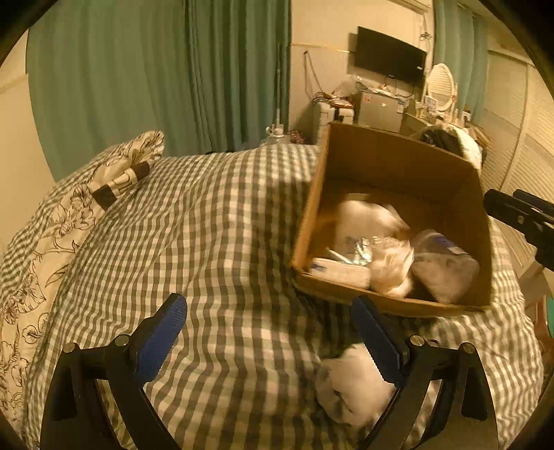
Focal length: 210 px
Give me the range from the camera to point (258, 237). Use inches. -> 9.9
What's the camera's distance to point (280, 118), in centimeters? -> 186.6
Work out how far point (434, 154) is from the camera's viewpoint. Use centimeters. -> 19.2
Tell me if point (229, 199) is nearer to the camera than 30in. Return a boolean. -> true
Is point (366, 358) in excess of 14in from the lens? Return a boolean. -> false
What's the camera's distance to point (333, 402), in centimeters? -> 12.7
